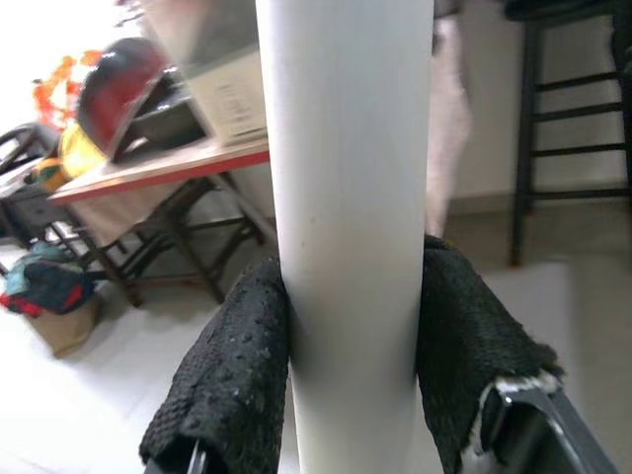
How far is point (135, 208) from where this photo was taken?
42.39 inches

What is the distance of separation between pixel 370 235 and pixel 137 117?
0.875 m

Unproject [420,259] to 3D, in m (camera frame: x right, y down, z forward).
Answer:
(0.019, 0.004, 0.077)

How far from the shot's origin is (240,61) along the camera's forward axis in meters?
0.559

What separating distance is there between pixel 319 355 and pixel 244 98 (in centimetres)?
57.8

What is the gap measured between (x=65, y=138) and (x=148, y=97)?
56.1 centimetres

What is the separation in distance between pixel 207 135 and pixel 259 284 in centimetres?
79.5

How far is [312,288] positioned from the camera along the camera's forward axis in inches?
2.91

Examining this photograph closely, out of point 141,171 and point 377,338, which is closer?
point 377,338

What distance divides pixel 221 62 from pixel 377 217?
1.901 ft

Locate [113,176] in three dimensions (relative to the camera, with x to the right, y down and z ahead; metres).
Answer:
(-0.441, -0.129, 0.860)

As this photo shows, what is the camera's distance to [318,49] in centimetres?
6.1

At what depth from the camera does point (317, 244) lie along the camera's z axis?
0.070m

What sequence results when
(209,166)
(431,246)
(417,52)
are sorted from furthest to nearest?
(209,166), (431,246), (417,52)

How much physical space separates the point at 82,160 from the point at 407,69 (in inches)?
51.49

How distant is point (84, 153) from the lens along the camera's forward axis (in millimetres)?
1160

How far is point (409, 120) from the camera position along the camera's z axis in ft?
0.218

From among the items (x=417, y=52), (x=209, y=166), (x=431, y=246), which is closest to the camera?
(x=417, y=52)

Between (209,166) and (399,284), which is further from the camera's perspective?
(209,166)

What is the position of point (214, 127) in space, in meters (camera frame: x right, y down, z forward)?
(-0.171, -0.178, 0.659)

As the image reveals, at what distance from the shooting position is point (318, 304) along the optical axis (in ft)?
0.245

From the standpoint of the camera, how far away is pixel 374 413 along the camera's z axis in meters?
0.084
